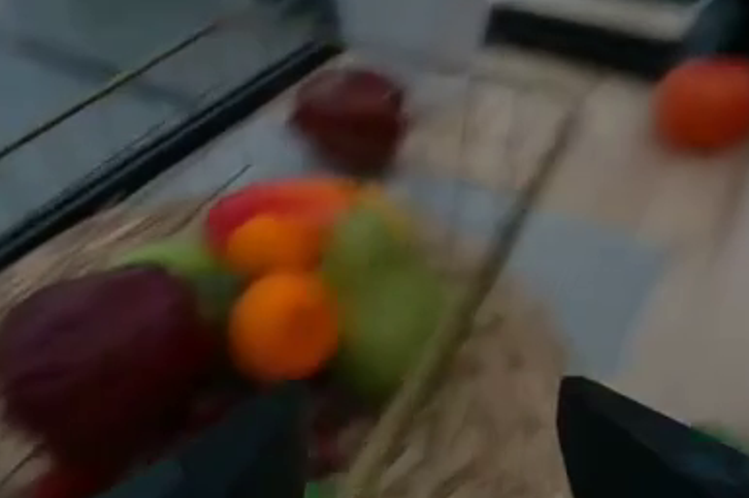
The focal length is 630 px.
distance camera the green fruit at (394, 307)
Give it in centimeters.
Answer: approximately 28.9 centimeters
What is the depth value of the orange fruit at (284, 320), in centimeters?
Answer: approximately 25.1 centimeters
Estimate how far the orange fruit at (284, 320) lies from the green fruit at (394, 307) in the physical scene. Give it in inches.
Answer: approximately 2.3 inches
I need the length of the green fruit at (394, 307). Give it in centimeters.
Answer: approximately 6.6 centimeters
